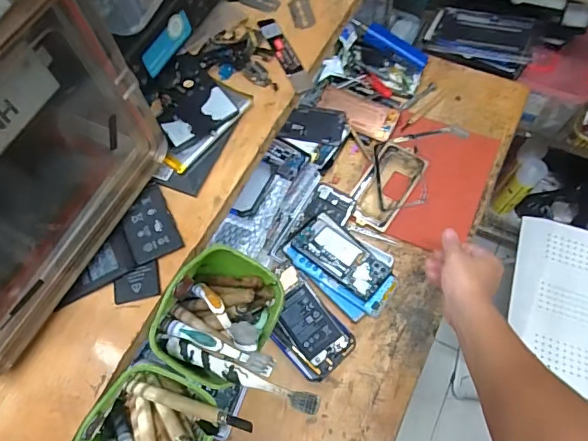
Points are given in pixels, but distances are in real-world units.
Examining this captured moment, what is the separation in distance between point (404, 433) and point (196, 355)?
1.080 m

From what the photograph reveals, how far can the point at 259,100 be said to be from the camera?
0.403 metres

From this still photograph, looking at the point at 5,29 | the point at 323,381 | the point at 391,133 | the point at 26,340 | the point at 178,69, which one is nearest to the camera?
the point at 5,29

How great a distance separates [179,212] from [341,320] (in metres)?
0.413

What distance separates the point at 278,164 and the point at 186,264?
0.443 meters

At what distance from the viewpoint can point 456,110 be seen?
84.5cm

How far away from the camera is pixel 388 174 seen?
79.6 centimetres

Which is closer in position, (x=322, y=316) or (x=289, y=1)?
(x=289, y=1)

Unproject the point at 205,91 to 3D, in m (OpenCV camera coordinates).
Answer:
(-0.077, -0.112, 0.394)

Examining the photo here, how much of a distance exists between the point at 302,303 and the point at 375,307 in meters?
0.111

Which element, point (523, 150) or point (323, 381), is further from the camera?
point (523, 150)

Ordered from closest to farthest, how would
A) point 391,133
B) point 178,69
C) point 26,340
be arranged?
point 26,340 → point 178,69 → point 391,133

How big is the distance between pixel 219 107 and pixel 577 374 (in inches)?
37.25

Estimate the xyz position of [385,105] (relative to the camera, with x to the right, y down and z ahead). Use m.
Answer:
(0.168, -0.210, 0.832)

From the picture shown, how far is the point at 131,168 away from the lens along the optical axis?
0.338 meters

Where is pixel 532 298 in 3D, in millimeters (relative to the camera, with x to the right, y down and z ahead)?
(518, 170, 986)

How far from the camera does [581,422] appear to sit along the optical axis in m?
0.359

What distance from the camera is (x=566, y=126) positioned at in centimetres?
95.9

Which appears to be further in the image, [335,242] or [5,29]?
[335,242]

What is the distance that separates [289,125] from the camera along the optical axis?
2.659 feet

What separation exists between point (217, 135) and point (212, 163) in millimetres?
24

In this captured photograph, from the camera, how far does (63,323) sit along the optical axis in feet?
1.095

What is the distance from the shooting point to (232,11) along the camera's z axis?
43.9 centimetres
